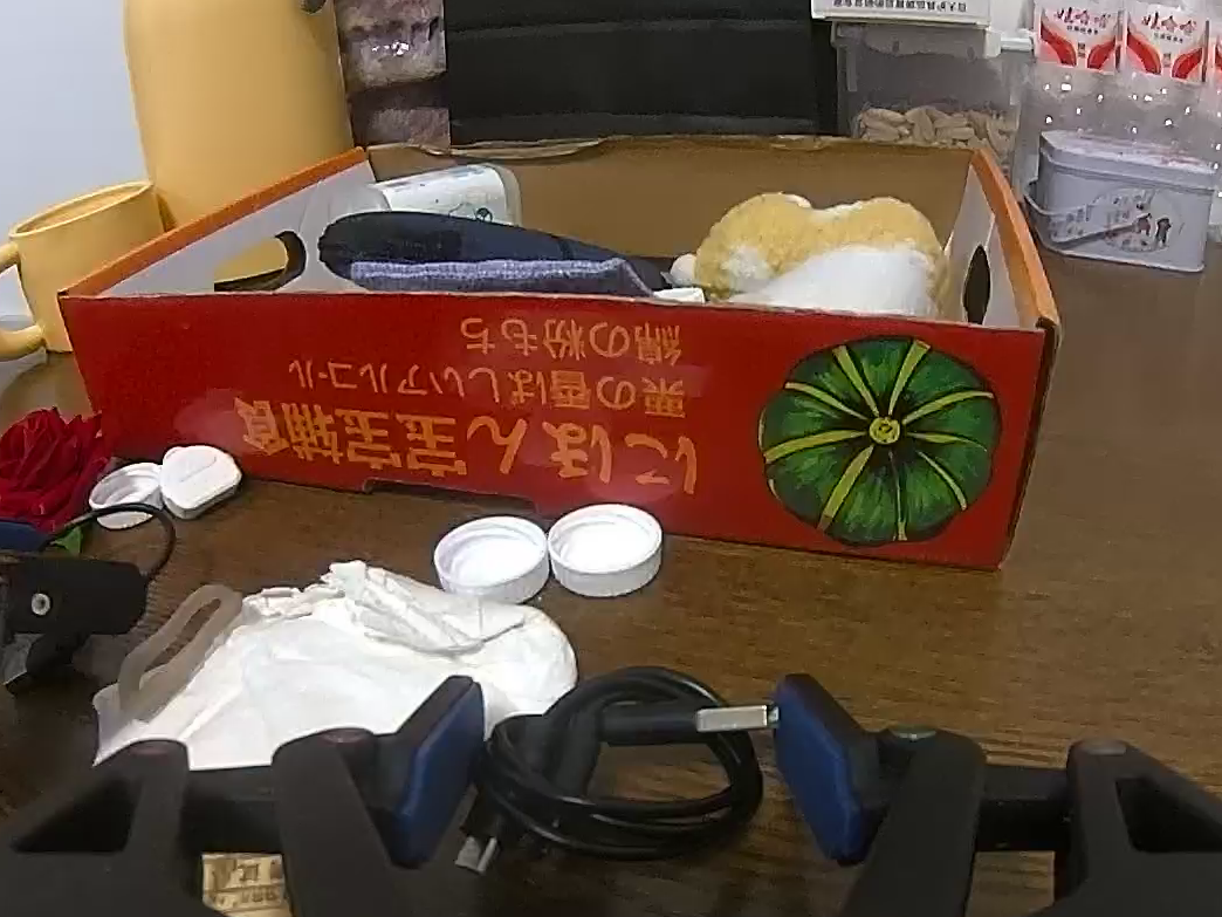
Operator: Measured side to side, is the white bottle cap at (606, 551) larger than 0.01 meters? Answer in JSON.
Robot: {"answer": true}
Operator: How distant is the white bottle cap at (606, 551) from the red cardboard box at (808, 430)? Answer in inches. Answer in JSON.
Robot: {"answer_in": 2.4}
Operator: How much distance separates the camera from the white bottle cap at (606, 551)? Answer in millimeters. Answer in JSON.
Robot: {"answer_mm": 229}
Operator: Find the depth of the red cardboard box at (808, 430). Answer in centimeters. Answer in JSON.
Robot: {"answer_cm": 21.2}
